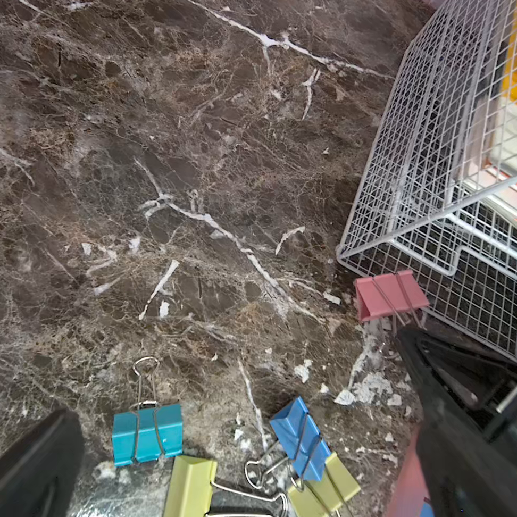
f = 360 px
Operator: to get to the teal clip near column 147, row 432, which way does the gripper go and how far on each axis
Robot: left: 7.5 centimeters, down: 15.5 centimeters and forward: 10.7 centimeters
Operator: What's the left-right, up-down, front-back correction to get the jaws on the blue clip near column 301, row 440?
Robot: right: 4.1 centimeters, down: 18.2 centimeters and forward: 11.9 centimeters
